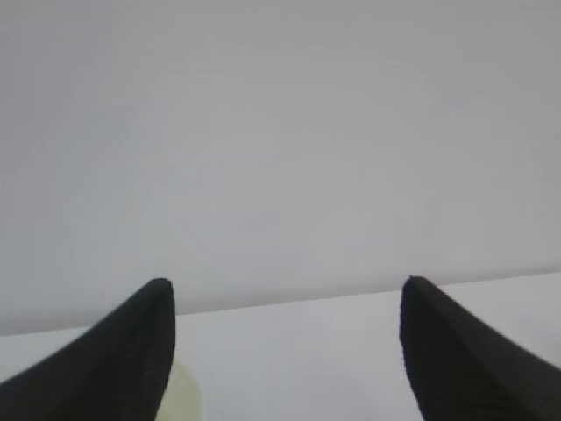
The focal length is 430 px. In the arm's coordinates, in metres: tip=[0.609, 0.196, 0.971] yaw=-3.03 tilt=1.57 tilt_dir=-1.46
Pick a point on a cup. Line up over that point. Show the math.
Cup: at (181, 397)
Spot straight below the gripper: below the picture
Gap right in the picture ≈ -0.029 m
Gap up in the picture ≈ 0.072 m
Picture right, in the arm's axes = (cos(yaw), sin(yaw)) = (cos(-3.03), sin(-3.03)) = (-0.994, -0.111)
Picture up, in the arm's axes = (-sin(yaw), cos(yaw)) = (0.111, -0.994)
Move = gap right * picture right + gap up * picture up = -0.029 * (-0.994, -0.111) + 0.072 * (0.111, -0.994) = (0.037, -0.068) m
Goal = tip + move = (0.609, 0.196) + (0.037, -0.068) = (0.646, 0.128) m
Distance to move = sqrt(0.037^2 + (-0.068)^2) = 0.077 m
Already lined up (within 0.02 m)? 0.077 >= 0.02, so no
